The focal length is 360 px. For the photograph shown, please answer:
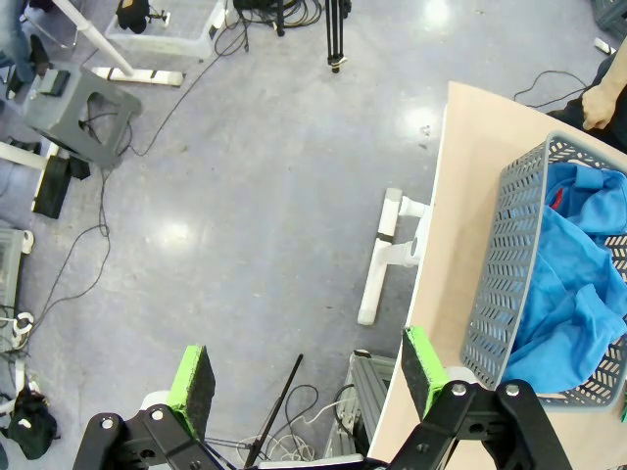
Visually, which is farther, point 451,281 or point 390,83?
point 390,83

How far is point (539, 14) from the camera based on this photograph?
134.9cm

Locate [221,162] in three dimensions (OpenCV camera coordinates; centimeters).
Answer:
(-35.7, -30.0, 133.4)

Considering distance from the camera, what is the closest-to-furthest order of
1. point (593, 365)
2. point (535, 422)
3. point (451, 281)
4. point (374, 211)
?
point (535, 422), point (593, 365), point (451, 281), point (374, 211)

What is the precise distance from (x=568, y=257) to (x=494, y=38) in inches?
58.33

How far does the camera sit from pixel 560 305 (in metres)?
0.358

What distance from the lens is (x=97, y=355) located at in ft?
4.326

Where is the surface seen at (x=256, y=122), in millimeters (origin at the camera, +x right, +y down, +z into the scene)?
(-225, -458, 1338)

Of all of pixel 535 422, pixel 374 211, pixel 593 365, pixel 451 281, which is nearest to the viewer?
pixel 535 422

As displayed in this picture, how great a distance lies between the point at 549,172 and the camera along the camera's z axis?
383 millimetres

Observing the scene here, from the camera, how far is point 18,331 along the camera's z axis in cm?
126.1

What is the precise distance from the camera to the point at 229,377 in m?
1.303

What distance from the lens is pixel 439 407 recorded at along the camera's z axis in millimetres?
91

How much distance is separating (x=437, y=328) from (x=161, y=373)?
1.266m

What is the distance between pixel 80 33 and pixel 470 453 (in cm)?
229.0

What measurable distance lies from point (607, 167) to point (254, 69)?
1.345 m

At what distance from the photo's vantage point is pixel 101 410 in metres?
1.310

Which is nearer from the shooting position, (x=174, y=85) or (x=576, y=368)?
(x=576, y=368)

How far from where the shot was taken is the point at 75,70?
939 mm

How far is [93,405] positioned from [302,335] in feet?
3.545

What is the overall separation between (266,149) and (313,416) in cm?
107.0

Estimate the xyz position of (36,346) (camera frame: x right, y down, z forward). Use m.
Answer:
(-1.383, 0.537, 1.325)
